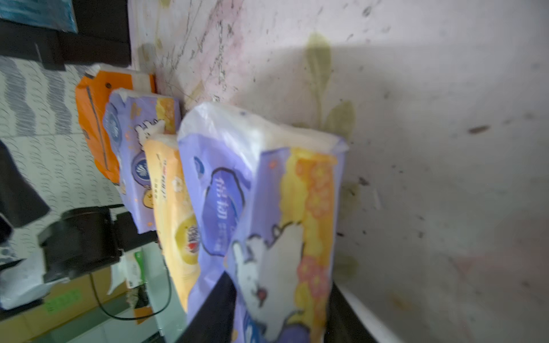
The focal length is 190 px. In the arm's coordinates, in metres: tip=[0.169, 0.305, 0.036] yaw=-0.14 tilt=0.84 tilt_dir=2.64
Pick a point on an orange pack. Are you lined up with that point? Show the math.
Orange pack: pixel (103, 77)
Where the gripper would land if lowered vertically: (306, 252)
Error right in the image ≈ -0.257 m
Error up in the image ≈ 0.120 m
Image right, in the arm's axes = (cos(yaw), sin(yaw)) = (cos(-0.14), sin(-0.14)) = (0.990, -0.140)
Image up, in the arm's axes = (-sin(yaw), cos(yaw)) = (0.140, 0.990)
Move = error right · image right + error up · image up = -0.257 · (0.990, -0.140) + 0.120 · (0.140, 0.990) = (-0.238, 0.155) m
Target = tip + move = (0.169, 0.305) + (-0.238, 0.155) = (-0.069, 0.460) m
Distance to move = √((-0.238)² + 0.155²) = 0.284 m
Lined up (within 0.02 m)? 0.284 ≥ 0.02, so no
